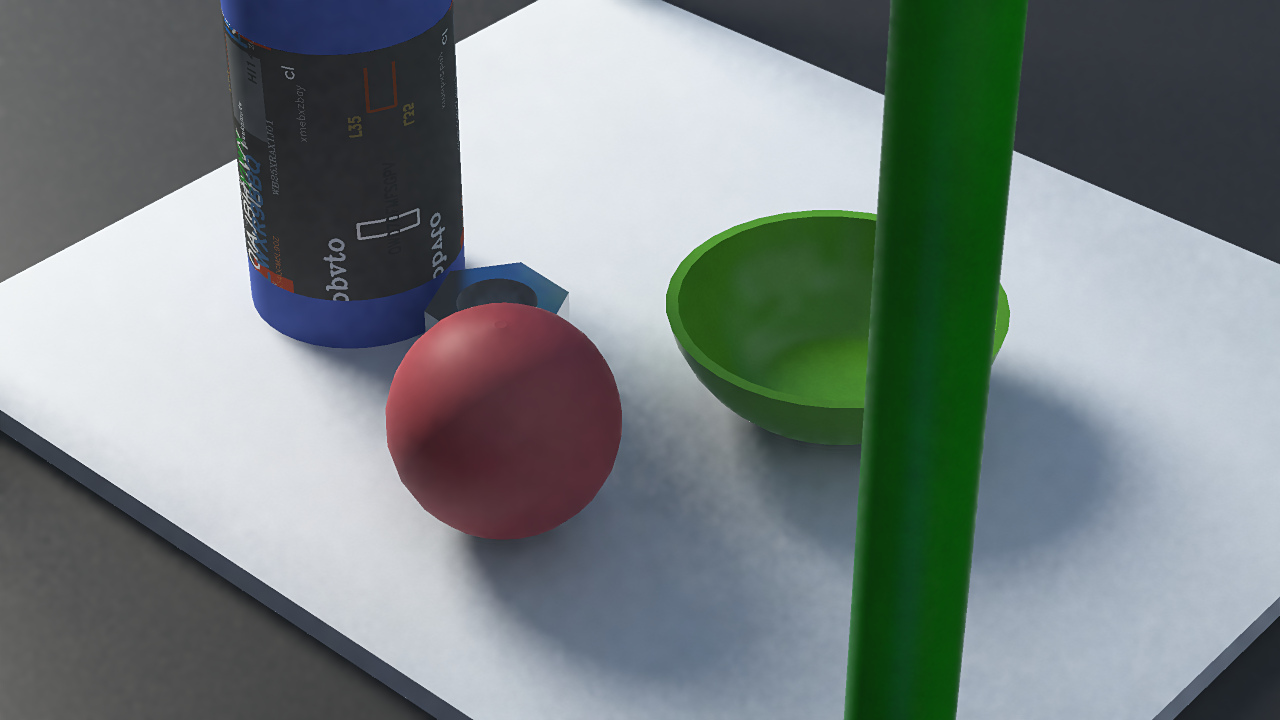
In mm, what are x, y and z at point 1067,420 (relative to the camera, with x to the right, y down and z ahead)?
(106, 15, 649)

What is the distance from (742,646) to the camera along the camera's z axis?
58.2 centimetres

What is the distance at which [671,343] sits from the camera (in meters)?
0.674

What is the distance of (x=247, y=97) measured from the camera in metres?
0.639

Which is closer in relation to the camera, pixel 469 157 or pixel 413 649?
pixel 413 649

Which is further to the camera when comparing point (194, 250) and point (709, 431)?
point (194, 250)

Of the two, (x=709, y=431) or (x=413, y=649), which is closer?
(x=413, y=649)

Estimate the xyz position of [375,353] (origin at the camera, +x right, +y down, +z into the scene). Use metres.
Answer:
(-0.068, -0.002, 0.671)

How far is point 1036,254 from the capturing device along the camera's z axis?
0.707m

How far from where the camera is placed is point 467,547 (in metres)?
0.609

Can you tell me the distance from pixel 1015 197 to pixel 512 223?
0.140 metres

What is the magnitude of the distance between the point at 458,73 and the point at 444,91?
5.48 inches

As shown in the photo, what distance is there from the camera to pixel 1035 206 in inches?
28.60

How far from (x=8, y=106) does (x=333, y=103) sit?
0.193m

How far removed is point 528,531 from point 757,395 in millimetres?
64

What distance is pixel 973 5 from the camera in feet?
1.207

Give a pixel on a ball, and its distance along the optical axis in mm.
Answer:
(503, 421), 576 mm

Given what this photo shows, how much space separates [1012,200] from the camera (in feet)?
2.391
